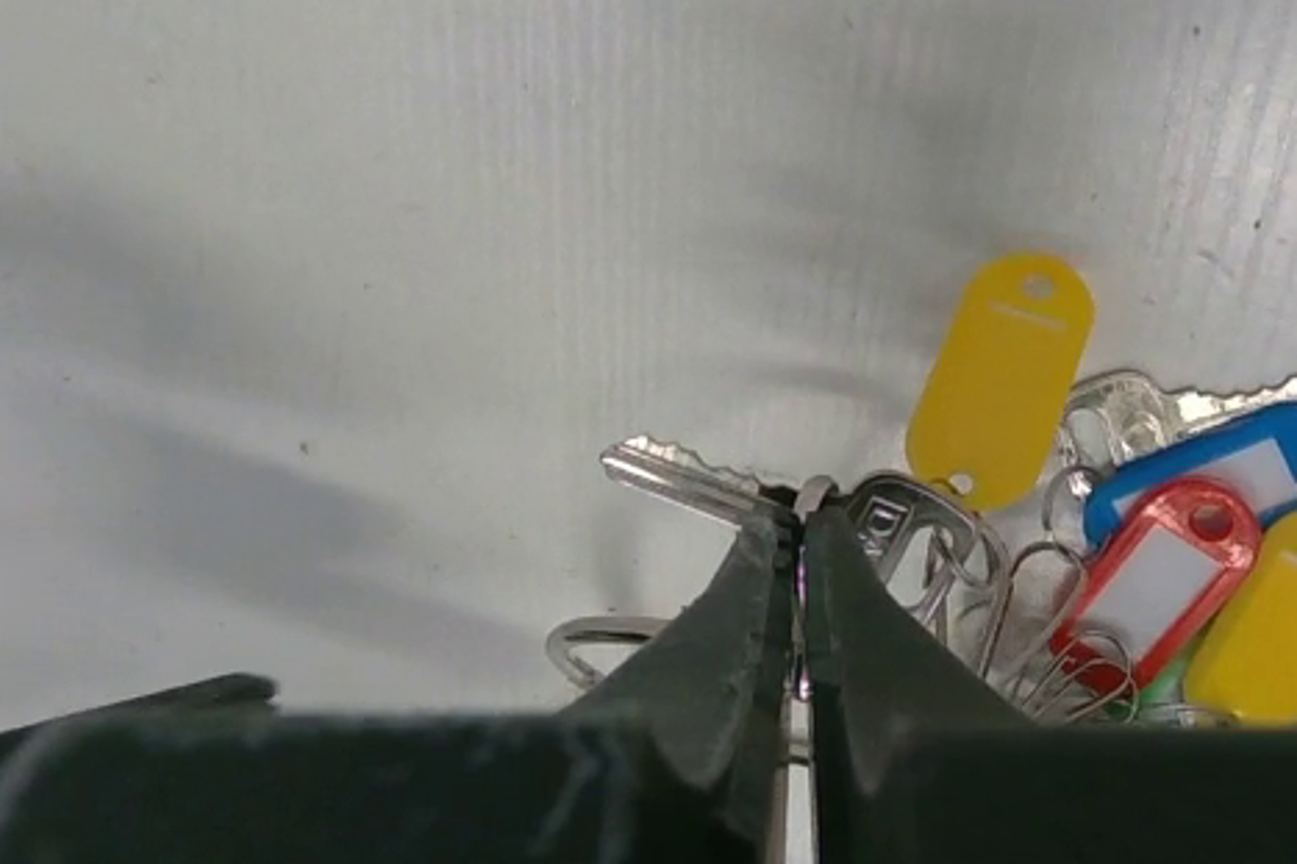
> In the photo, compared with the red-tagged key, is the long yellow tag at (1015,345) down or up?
Up
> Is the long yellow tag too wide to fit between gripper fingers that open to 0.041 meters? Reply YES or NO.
NO
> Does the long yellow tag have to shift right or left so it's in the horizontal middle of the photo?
Left
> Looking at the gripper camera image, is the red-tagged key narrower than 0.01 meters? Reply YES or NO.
NO
